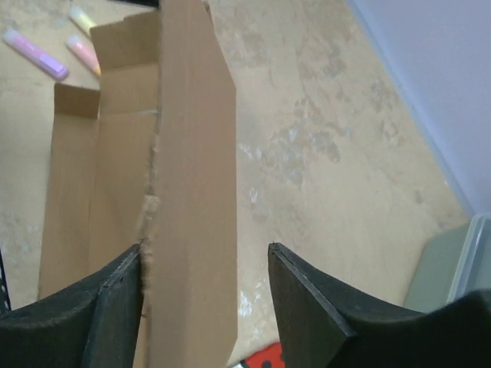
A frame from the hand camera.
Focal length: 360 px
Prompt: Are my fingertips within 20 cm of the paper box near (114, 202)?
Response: No.

